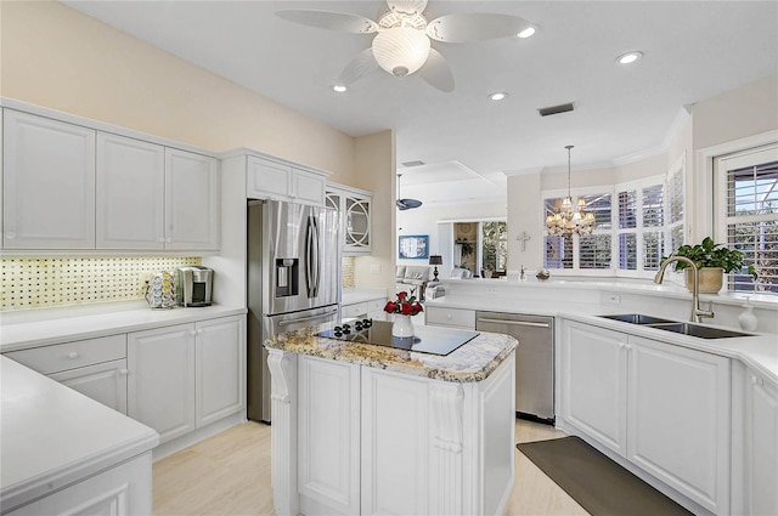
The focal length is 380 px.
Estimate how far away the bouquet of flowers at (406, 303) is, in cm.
185.0
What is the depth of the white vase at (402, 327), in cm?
190.4
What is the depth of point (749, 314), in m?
2.16
